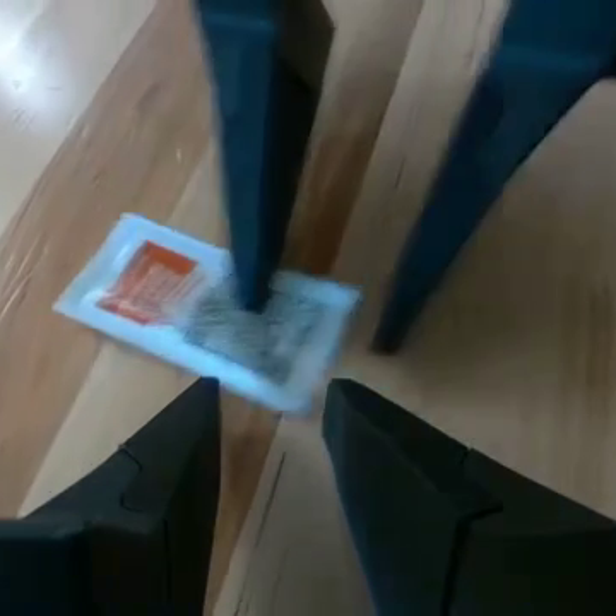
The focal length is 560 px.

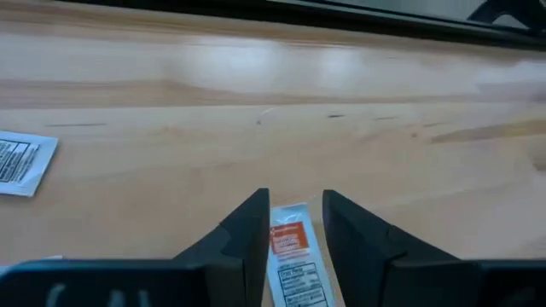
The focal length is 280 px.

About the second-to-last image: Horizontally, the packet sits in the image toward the left.
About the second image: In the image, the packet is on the left.
